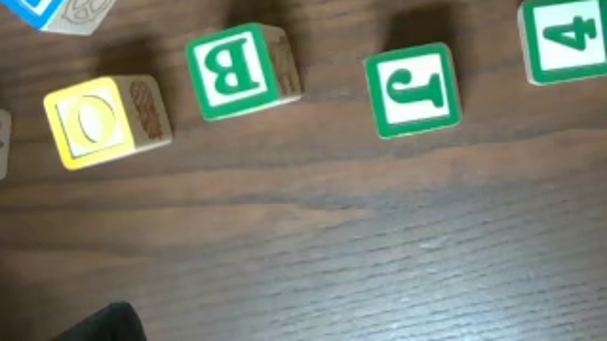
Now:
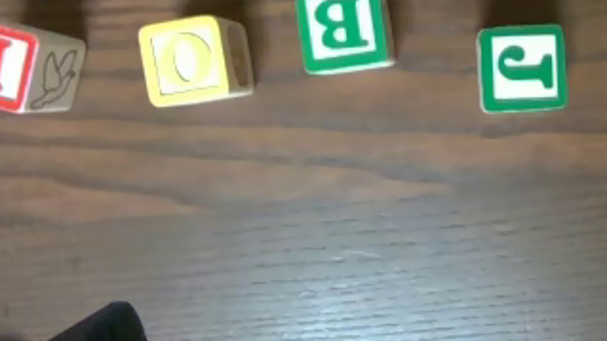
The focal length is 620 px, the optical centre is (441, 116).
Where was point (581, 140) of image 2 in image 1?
[494, 149]
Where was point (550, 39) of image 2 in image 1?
[435, 58]
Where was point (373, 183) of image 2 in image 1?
[298, 215]
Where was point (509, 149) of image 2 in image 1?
[424, 167]
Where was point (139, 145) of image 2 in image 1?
[73, 204]
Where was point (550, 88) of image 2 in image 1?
[441, 107]
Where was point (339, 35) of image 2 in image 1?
[231, 80]
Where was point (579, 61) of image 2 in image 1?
[482, 72]
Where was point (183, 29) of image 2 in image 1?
[85, 92]
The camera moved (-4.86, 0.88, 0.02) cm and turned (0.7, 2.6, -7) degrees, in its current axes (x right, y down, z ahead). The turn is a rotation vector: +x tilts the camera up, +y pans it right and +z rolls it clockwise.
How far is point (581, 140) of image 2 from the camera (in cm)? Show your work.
In image 1: (494, 149)
Lens distortion: small
Without the rotation = (494, 149) rotated by (-0.7, -2.6, 7) degrees = (461, 161)
Disparity in x = 461 - 581 = -120 px
Pixels from centre = 461 - 441 = 20 px
Depth = (focal length * move right - pixels from centre * move ahead) / disparity = (620 * (-4.86) - 20 * 0.02) / (-120) = (-3013.2 - 0.4) / (-120) = -3013.6 / (-120) = 25.1 cm
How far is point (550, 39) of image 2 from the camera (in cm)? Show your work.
In image 1: (435, 58)
Lens distortion: small
Without the rotation = (435, 58) rotated by (-0.7, -2.6, 7) degrees = (414, 64)
Disparity in x = 414 - 550 = -136 px
Pixels from centre = 414 - 441 = -27 px
Depth = (focal length * move right - pixels from centre * move ahead) / disparity = (620 * (-4.86) - (-27) * 0.02) / (-136) = (-3013.2 - (-0.54)) / (-136) = -3012.66 / (-136) = 22.2 cm
